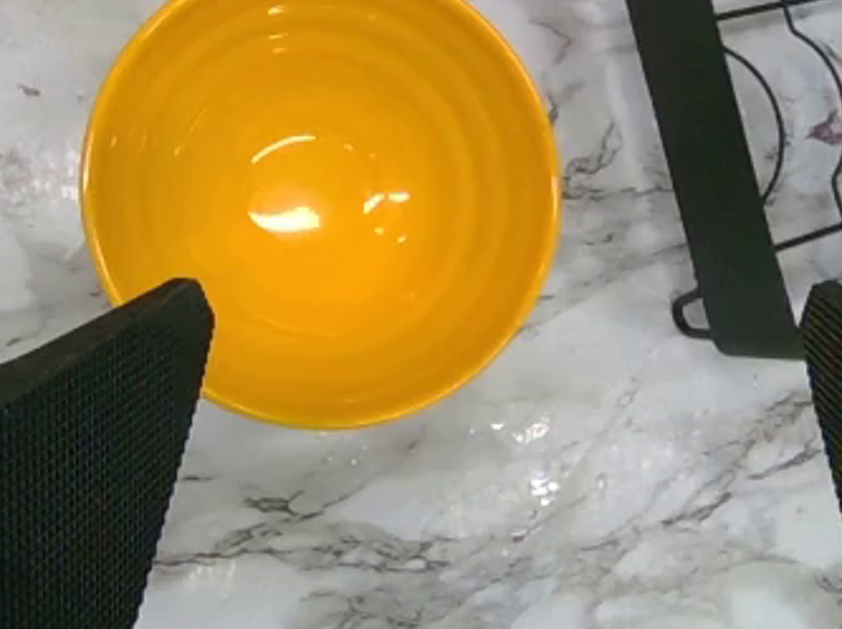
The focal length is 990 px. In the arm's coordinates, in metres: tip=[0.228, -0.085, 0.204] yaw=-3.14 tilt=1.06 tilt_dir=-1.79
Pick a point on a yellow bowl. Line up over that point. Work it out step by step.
Yellow bowl: pixel (319, 185)
Spot straight below the gripper: (337, 315)
Offset right in the picture ≈ -0.005 m
Offset up in the picture ≈ 0.039 m
Picture right, in the arm's axes = (cos(yaw), sin(yaw)) = (cos(-3.14), sin(-3.14)) = (-1.000, -0.002)
Picture up, in the arm's axes = (-sin(yaw), cos(yaw)) = (0.002, -1.000)
Move = offset right × picture right + offset up × picture up = -0.005 × (-1.000, -0.002) + 0.039 × (0.002, -1.000) = (0.005, -0.039) m
New position = tip + move = (0.228, -0.085) + (0.005, -0.039) = (0.233, -0.124) m
Length of the move = √(0.005² + (-0.039)²) = 0.039 m
Lined up before the move (within 0.02 m)? 0.039 ≥ 0.02, so no
